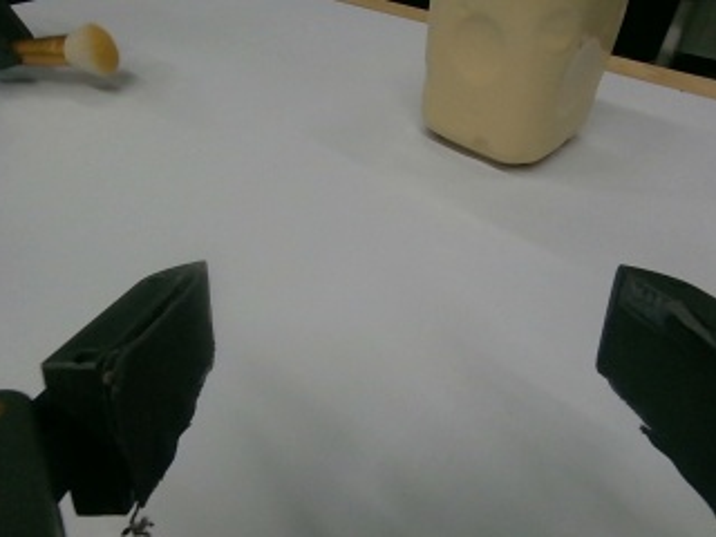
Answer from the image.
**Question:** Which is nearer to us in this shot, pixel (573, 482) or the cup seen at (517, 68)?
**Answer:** Pixel (573, 482)

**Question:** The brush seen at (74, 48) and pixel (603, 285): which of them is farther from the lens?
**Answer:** The brush seen at (74, 48)

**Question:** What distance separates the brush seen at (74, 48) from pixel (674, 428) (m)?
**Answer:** ~0.387m

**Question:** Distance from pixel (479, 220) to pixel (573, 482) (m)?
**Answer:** ~0.130m

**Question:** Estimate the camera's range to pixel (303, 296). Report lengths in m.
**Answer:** ~0.207m

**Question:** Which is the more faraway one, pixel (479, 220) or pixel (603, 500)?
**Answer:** Pixel (479, 220)

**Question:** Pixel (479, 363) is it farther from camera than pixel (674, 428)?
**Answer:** Yes

